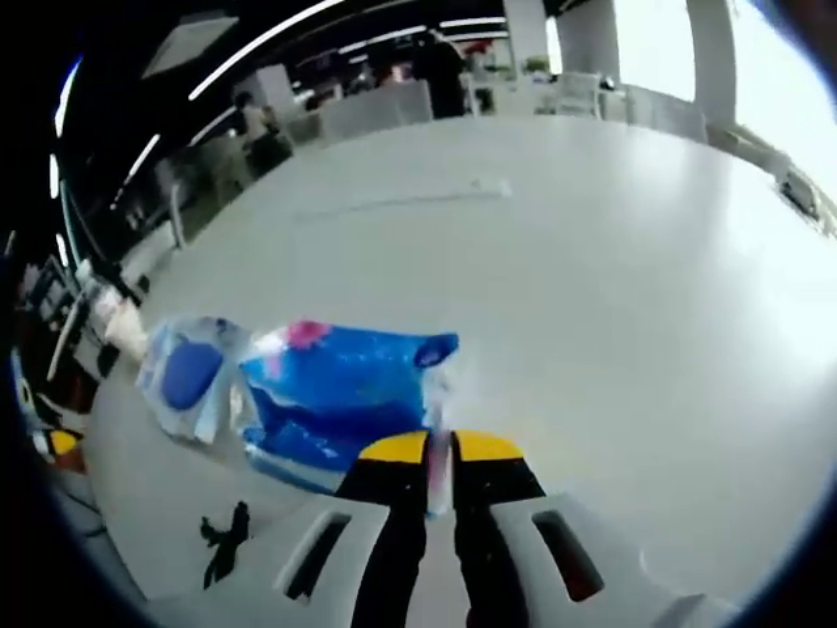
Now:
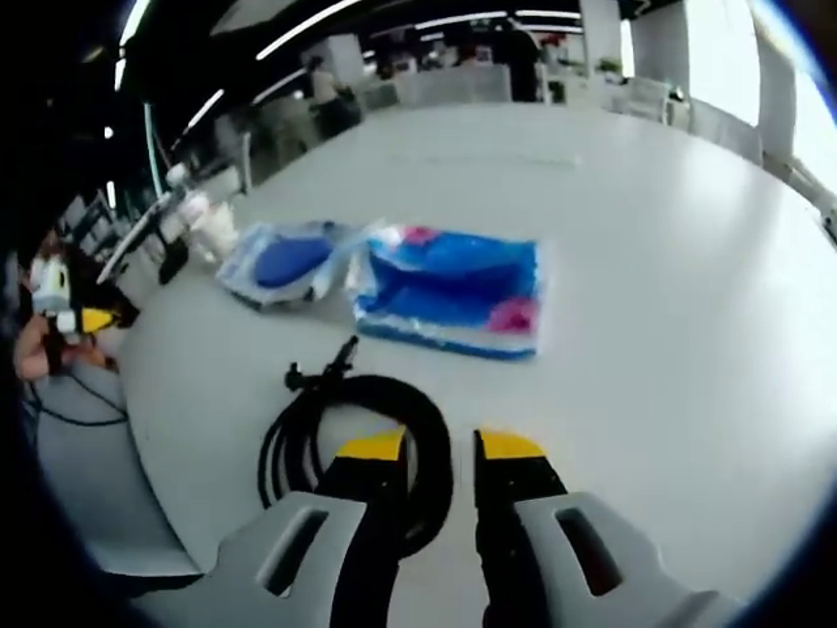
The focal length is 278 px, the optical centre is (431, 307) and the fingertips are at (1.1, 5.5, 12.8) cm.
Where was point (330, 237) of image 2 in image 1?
[221, 343]
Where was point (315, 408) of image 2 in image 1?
[230, 559]
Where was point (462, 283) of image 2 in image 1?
[340, 420]
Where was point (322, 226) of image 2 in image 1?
[216, 325]
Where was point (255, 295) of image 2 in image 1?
[165, 420]
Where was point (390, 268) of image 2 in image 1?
[266, 400]
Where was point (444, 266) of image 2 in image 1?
[319, 399]
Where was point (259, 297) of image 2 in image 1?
[168, 426]
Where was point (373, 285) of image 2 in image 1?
[257, 417]
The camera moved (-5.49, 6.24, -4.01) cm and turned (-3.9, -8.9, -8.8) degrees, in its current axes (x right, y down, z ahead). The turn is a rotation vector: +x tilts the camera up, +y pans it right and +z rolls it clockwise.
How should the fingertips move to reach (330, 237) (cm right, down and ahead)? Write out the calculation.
In image 1: (221, 343)
Lens distortion: too large to triangulate
Depth ≈ 26.7 cm
Right of the camera ≈ -10.4 cm
Down from the camera ≈ -7.2 cm
From the fingertips = (right, down, depth) - fingertips = (-10.4, -7.2, 26.7) - (1.1, 5.5, 12.8) = (-11.5, -12.7, 13.9) cm
Would the fingertips close on that exact spot? no
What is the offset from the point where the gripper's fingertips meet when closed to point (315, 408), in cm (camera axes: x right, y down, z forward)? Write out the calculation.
In image 1: (230, 559)
Lens distortion: too large to triangulate
Depth ≈ 14.8 cm
Right of the camera ≈ -6.9 cm
Down from the camera ≈ 6.1 cm
From the fingertips = (right, down, depth) - fingertips = (-6.9, 6.1, 14.8) - (1.1, 5.5, 12.8) = (-8.0, 0.6, 2.0) cm
Would the fingertips close on that exact spot? no
